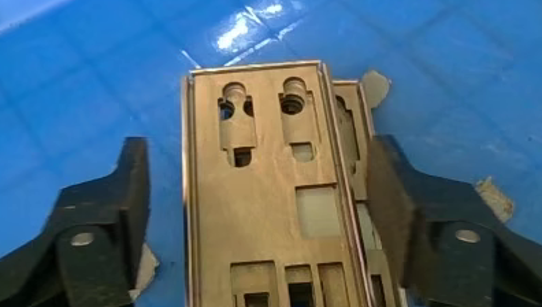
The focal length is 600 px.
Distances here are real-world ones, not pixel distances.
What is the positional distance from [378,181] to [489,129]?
69 mm

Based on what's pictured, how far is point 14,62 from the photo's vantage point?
214 mm

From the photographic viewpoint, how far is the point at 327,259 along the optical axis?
0.16 m

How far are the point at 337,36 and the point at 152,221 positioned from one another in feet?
0.33

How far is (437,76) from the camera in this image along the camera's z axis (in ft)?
0.72

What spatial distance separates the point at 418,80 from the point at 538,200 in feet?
0.19

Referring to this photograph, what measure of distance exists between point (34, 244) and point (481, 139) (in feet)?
0.49

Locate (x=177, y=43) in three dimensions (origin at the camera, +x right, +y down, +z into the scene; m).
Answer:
(-0.036, -0.042, 0.223)

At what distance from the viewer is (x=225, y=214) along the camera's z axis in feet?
0.54

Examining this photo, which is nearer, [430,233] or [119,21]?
[430,233]

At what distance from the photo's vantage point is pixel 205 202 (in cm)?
16.8

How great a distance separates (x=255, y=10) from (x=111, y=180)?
0.389 ft

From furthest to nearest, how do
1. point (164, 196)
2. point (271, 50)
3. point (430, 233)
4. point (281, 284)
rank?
point (271, 50), point (164, 196), point (281, 284), point (430, 233)

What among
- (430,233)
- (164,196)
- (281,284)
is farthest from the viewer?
(164,196)

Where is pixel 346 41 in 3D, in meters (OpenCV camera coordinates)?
(0.028, -0.042, 0.227)

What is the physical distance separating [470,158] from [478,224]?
81 millimetres

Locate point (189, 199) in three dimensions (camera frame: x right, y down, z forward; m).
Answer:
(-0.023, 0.013, 0.167)

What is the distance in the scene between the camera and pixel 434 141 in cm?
20.3

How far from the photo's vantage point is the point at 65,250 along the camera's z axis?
112 millimetres

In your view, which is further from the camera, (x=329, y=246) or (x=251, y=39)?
(x=251, y=39)

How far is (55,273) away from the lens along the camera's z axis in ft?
0.37

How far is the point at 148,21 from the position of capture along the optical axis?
0.23 metres

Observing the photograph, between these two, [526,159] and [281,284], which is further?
[526,159]
